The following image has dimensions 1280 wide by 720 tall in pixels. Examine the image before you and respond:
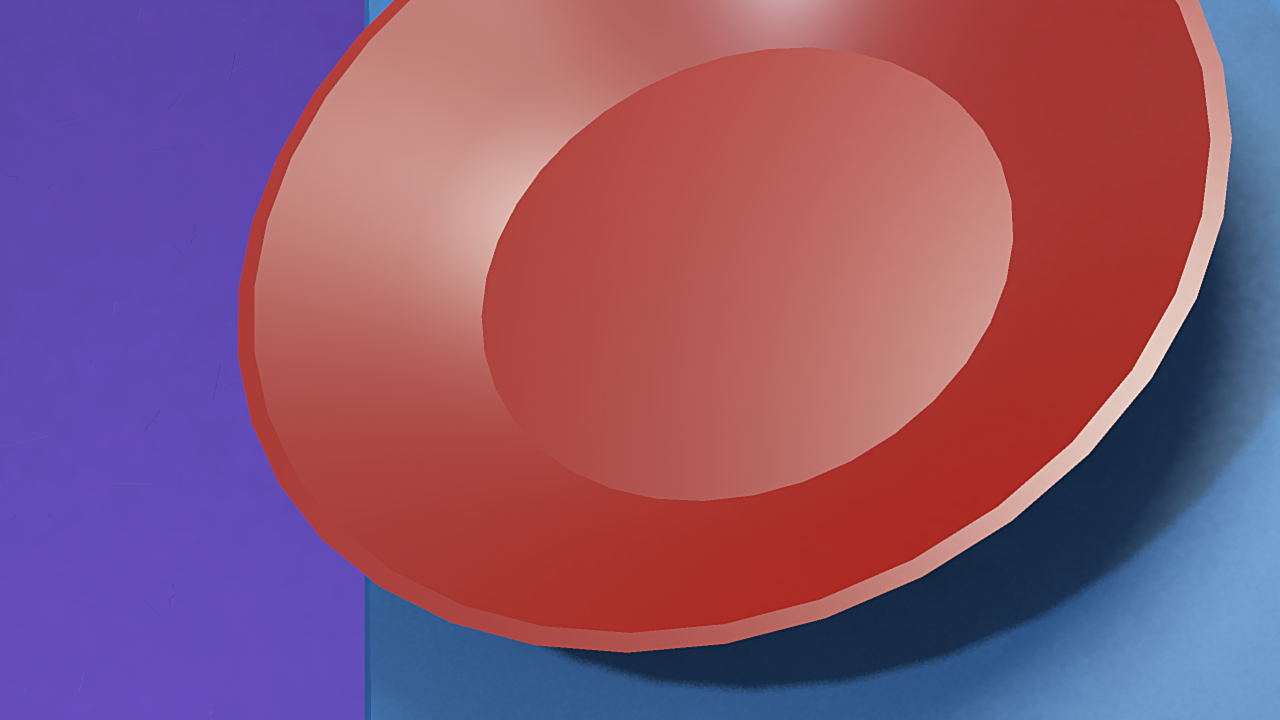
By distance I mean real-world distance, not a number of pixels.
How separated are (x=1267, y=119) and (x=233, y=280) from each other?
1263mm

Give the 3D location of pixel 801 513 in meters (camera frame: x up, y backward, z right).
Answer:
(-0.023, -0.317, 0.024)

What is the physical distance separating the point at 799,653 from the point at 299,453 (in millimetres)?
85

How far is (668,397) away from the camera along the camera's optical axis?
1.119ft

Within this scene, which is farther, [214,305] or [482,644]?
[214,305]

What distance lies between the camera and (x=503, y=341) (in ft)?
1.177

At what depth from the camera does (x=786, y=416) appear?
13.06 inches

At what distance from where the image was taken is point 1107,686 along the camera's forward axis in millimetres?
295

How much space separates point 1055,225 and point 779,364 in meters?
0.049

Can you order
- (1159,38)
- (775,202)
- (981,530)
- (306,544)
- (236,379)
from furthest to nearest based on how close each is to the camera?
(236,379)
(306,544)
(775,202)
(1159,38)
(981,530)

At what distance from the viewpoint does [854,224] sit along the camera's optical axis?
0.348m

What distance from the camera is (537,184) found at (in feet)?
1.233

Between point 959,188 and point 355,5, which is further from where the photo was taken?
point 355,5

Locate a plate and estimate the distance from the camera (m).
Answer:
(718, 293), 0.349 m

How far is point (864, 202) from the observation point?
350 mm

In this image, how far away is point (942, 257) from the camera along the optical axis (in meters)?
0.339

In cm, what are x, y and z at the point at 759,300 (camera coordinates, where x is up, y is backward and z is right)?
(1.0, -34.6, 2.0)
